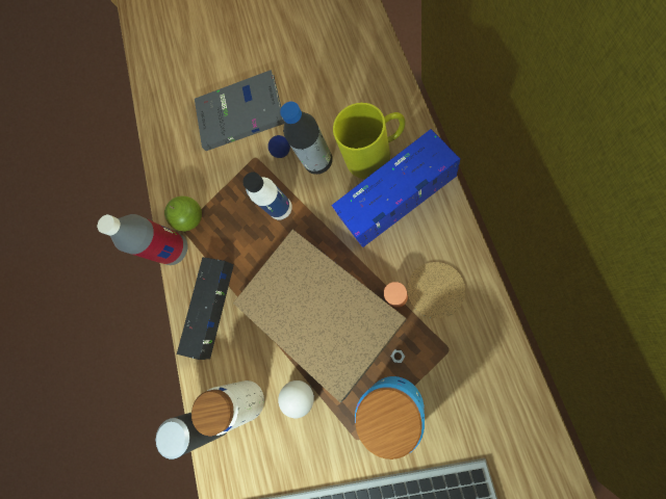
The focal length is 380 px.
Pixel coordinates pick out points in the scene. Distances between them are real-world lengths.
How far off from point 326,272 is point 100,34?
7.566 ft

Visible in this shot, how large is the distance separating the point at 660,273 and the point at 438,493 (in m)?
0.462

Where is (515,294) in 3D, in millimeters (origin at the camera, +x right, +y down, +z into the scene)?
(645, 160, 1359)

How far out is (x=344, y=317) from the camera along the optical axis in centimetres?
61.4

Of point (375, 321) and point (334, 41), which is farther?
point (334, 41)

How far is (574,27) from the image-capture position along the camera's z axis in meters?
0.573

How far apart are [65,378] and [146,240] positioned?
1.457 meters

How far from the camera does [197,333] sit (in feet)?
2.198

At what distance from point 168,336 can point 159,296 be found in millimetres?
178

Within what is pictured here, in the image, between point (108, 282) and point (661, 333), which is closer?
point (661, 333)

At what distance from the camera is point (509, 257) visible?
1.282 meters

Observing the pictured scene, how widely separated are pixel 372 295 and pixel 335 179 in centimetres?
24.0

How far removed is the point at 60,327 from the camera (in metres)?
1.741

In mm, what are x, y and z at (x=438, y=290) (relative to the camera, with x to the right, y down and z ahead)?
(173, 67, 631)

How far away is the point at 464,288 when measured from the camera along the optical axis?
623 millimetres

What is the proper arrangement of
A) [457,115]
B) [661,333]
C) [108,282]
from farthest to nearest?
[108,282] > [457,115] > [661,333]

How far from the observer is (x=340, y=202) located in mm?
634

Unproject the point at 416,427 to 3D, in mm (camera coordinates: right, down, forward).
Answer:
(102, 218, 470)

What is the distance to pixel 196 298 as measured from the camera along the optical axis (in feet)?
2.249

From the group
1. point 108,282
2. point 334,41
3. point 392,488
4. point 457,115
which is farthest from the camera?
point 108,282

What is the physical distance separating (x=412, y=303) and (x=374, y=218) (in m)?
0.154

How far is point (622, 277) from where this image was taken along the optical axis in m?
0.674
